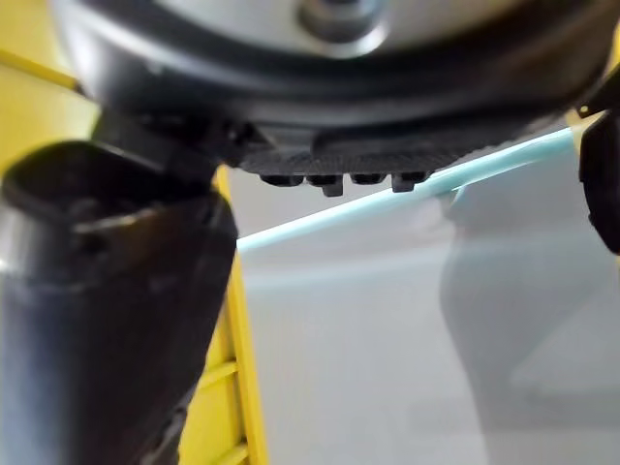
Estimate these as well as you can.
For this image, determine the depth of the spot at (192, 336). about 6.2 cm
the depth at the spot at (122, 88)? about 5.2 cm
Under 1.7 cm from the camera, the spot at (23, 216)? no
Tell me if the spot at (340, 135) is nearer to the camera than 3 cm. no
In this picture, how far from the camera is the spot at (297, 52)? about 4.7 cm
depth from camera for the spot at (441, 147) about 6.6 cm
